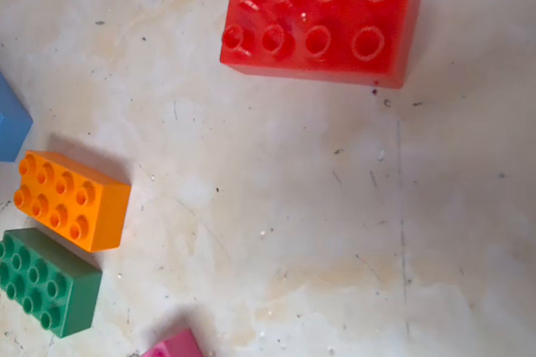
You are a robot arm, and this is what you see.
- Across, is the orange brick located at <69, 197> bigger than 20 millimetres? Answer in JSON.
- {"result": true}
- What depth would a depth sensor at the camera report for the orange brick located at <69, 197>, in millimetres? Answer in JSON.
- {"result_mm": 207}
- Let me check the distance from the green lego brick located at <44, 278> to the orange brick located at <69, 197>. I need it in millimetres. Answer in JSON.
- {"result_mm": 44}
